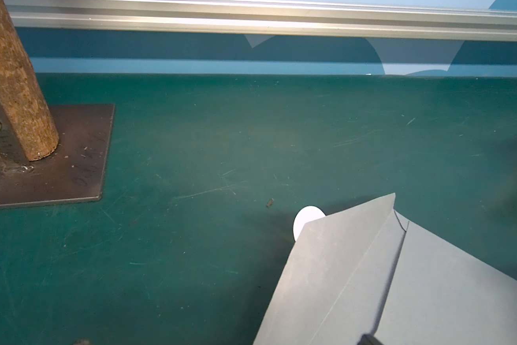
distance from fingertips to the grey envelope located at 424,302:
16.4 centimetres
